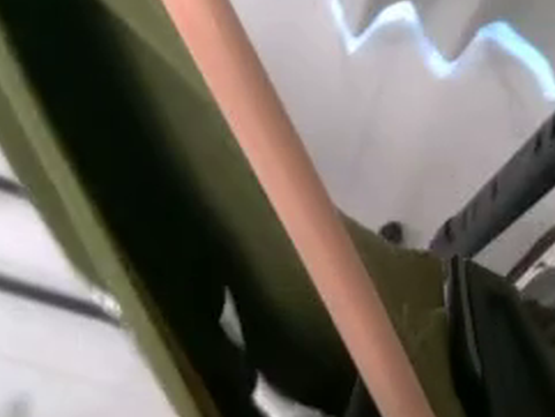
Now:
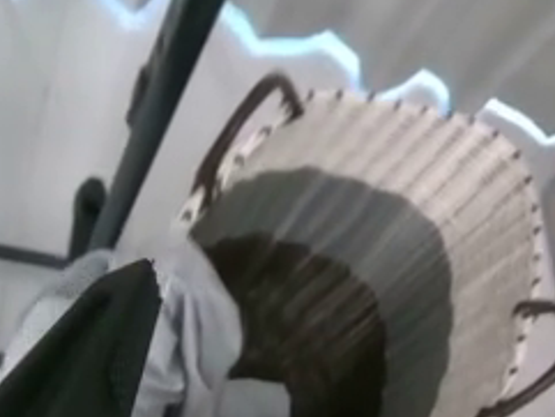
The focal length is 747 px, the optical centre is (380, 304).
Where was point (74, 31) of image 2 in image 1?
[396, 79]
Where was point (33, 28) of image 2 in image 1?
[362, 77]
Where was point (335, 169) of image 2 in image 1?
out of view
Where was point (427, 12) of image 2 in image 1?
out of view
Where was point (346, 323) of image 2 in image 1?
out of view
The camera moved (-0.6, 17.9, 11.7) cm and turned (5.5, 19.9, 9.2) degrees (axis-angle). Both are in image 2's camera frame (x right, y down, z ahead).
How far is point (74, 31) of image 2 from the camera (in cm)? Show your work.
In image 1: (396, 79)
Lens distortion: small
Corrected for the turn = (396, 79) rotated by (-5.5, -19.9, -9.2) degrees = (98, 166)
Shift in y = 166 − 31 = 135 px
Pixels from centre = 166 − 304 = -138 px
Depth = (focal length × move down − pixels from centre × move ahead) ÷ shift = (747 × 17.9 − (-138) × 11.7) ÷ 135 = (13371.3 − (-1614.6)) ÷ 135 = 14985.9 ÷ 135 = 111.0 cm
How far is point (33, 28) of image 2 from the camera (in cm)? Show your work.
In image 1: (362, 77)
Lens distortion: small
Corrected for the turn = (362, 77) rotated by (-5.5, -19.9, -9.2) degrees = (60, 167)
Shift in y = 167 − 28 = 139 px
Pixels from centre = 167 − 304 = -137 px
Depth = (focal length × move down − pixels from centre × move ahead) ÷ shift = (747 × 17.9 − (-137) × 11.7) ÷ 139 = (13371.3 − (-1602.9)) ÷ 139 = 14974.2 ÷ 139 = 107.7 cm
